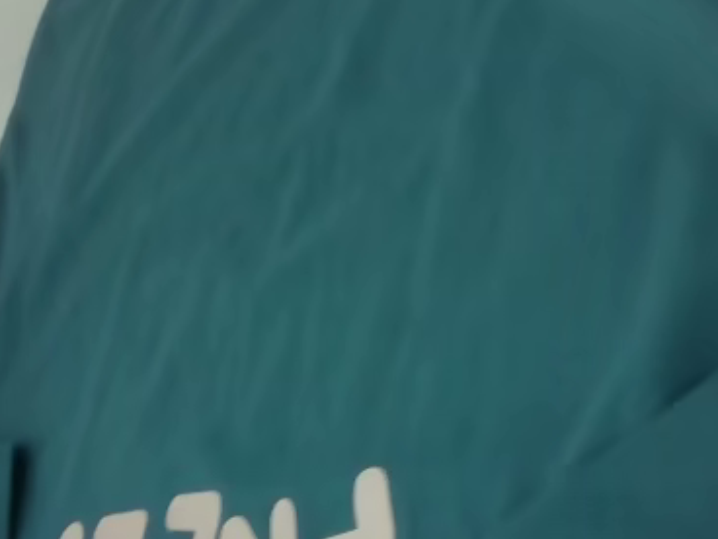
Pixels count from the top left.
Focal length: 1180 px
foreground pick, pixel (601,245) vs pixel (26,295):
pixel (601,245)
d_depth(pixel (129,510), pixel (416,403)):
3.2 inches
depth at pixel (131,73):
21.4 inches
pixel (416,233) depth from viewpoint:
13.4 inches
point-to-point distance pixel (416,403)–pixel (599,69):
3.9 inches
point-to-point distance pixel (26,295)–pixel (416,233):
9.8 inches
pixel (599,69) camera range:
12.2 inches
